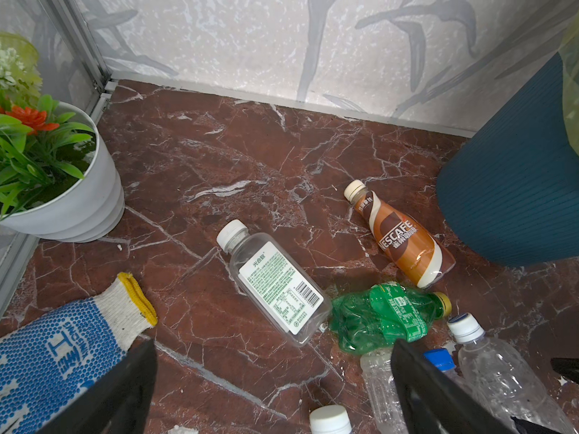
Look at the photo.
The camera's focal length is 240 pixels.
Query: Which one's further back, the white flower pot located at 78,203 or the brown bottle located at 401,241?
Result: brown bottle
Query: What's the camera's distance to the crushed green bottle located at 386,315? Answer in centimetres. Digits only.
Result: 29.2
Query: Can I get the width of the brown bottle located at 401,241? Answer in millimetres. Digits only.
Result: 55
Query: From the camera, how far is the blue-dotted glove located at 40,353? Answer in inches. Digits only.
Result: 10.2
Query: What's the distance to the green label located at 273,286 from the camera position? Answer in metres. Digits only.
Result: 0.287
